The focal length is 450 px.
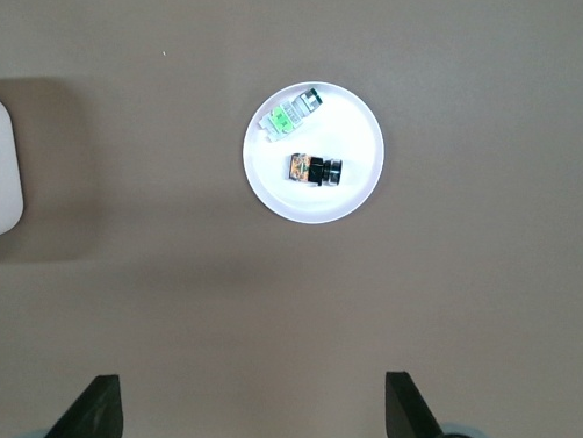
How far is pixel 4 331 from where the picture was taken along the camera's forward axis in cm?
67.1

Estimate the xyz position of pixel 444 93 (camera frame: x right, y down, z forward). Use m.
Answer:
(0.199, -0.164, 0.588)

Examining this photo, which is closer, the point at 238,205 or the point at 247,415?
the point at 238,205

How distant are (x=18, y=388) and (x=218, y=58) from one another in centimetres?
58.8

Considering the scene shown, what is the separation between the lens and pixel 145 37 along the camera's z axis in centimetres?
58.8

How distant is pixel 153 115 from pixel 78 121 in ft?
0.35

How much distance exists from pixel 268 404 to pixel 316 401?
72 millimetres

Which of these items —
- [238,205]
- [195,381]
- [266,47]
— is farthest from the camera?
[195,381]

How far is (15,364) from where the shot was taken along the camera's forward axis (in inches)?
26.75

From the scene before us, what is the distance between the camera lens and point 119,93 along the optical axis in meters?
0.60

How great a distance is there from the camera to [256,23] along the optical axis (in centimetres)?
58.1

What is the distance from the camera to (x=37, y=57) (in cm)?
59.7

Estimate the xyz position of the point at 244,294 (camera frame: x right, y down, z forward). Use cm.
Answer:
(-6.8, 10.9, 64.7)

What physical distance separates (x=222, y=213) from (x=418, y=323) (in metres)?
0.32

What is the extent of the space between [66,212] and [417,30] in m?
0.54

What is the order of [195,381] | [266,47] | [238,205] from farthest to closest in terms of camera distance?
[195,381], [238,205], [266,47]

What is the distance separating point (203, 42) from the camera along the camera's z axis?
0.59 meters

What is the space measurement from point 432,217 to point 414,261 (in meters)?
0.07

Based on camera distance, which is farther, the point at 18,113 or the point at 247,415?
the point at 247,415

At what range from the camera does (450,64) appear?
582 mm

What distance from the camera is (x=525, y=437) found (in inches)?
26.37

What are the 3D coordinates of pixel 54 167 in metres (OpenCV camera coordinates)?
(-0.335, -0.072, 0.623)
